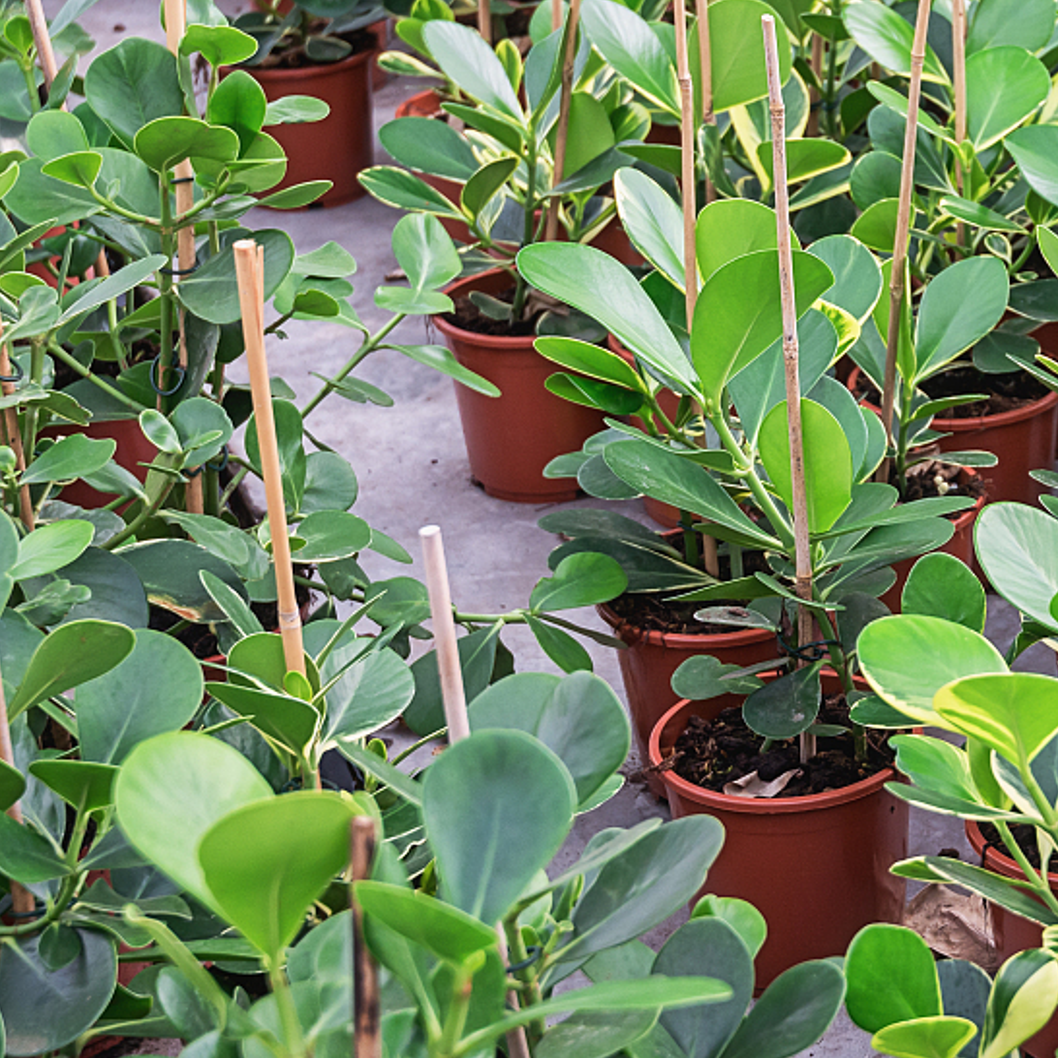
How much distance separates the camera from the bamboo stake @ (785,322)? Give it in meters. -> 1.87 meters
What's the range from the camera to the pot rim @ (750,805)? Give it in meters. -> 2.04 meters
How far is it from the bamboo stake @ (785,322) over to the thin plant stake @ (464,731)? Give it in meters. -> 0.41 meters
